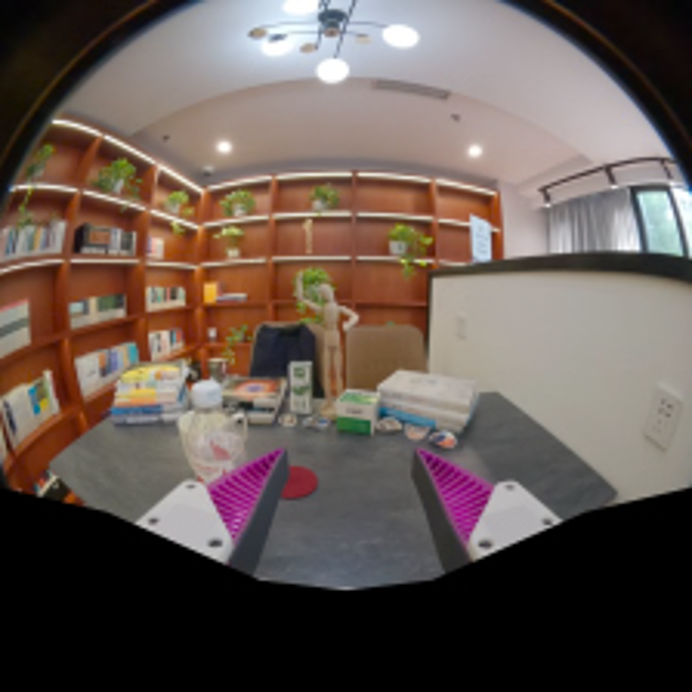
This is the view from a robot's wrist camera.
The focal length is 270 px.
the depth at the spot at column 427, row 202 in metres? Roughly 2.42 m from the viewpoint.
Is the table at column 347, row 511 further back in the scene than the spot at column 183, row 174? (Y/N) N
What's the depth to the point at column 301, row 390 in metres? Somewhere near 0.66 m.
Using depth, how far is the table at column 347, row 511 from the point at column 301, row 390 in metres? Approximately 0.36 m.
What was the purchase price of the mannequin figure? The price of the figure cannot be determined from the photo.
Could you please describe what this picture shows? The picture shows a wide-angle view of a room in which two gripper fingers extend over a dark grey table holding books, a clear container, small boxes and a jointed mannequin figure, with wooden bookshelves and potted plants behind it.
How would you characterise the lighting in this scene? Bright and well lit.
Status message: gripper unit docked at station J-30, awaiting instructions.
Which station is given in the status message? Station J-30.
